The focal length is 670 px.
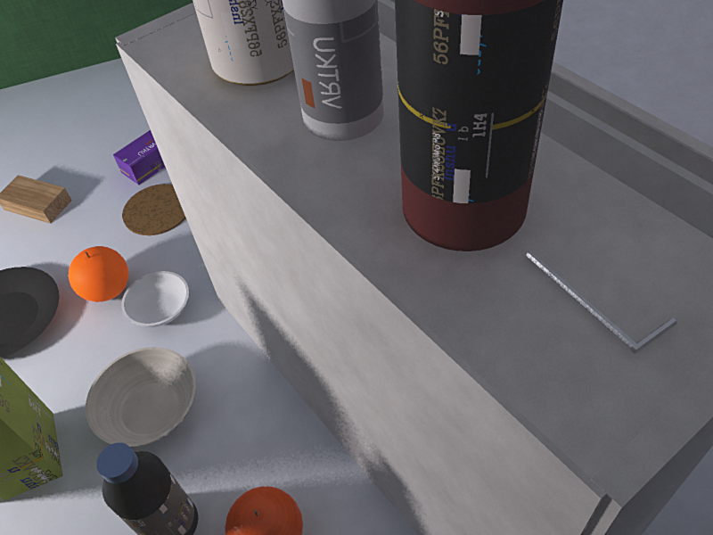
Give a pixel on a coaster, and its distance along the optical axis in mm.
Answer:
(153, 210), 947 mm

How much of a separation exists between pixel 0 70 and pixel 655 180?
109.2 cm

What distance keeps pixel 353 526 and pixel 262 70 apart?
434mm

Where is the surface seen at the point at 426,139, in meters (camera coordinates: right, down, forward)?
(0.035, -0.064, 0.338)

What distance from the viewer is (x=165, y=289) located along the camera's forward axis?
2.803 ft

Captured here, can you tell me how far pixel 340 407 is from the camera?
0.616 metres

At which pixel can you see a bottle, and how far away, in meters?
(144,492), 0.569 meters

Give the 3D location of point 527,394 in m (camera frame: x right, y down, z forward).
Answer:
(0.084, 0.063, 0.331)

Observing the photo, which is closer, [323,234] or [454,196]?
[454,196]

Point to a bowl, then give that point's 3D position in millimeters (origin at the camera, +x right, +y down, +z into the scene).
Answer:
(155,299), at (-253, 40, 848)

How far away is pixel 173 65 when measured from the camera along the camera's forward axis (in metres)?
0.534

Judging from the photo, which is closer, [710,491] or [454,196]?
[454,196]

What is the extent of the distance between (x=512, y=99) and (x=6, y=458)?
1.955 feet

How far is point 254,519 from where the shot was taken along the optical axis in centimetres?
60.1

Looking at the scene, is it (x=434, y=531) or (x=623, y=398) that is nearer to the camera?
(x=623, y=398)

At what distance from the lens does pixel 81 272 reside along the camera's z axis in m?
0.810

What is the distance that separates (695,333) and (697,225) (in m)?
0.161

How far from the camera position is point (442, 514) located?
531 millimetres

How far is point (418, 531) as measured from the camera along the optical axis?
2.088 ft

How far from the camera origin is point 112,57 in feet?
3.928

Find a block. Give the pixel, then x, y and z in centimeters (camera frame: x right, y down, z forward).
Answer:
(34, 199), at (-45.5, -9.6, 95.0)
